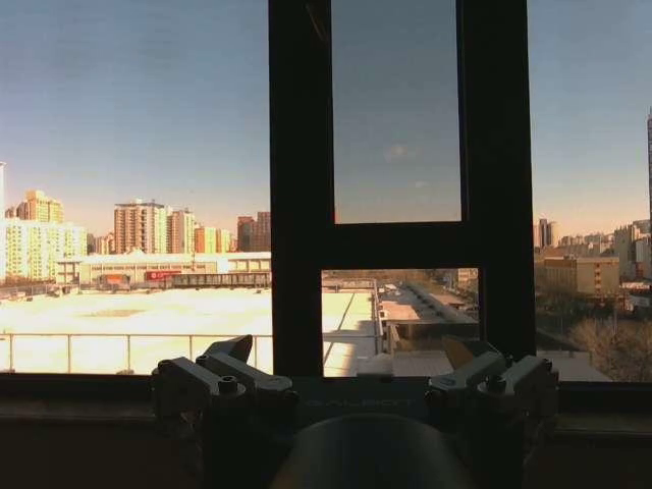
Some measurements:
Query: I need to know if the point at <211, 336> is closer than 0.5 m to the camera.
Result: No
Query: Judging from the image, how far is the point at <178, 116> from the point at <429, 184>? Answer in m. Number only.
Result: 0.71
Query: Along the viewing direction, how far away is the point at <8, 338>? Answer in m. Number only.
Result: 1.16
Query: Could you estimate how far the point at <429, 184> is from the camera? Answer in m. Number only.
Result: 1.06
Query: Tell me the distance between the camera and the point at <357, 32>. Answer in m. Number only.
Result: 1.06
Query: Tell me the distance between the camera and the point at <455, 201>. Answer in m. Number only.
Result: 1.05
